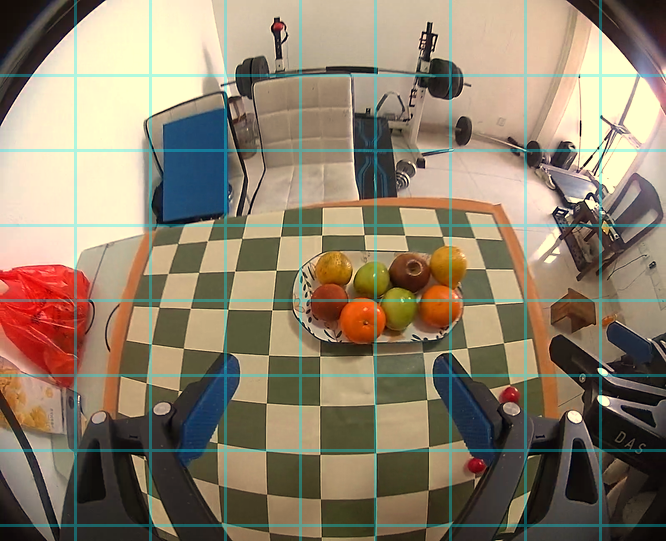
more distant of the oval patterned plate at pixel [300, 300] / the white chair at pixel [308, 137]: white chair
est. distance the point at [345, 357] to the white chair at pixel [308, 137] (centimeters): 94.6
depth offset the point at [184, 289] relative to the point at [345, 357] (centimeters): 5.8
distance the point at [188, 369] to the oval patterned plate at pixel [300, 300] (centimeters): 23.3
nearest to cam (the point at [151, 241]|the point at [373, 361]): point at [373, 361]
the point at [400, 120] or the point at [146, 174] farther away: point at [400, 120]
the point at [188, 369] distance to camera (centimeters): 36.7
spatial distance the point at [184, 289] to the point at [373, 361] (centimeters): 37.4
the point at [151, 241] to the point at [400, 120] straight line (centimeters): 208.3
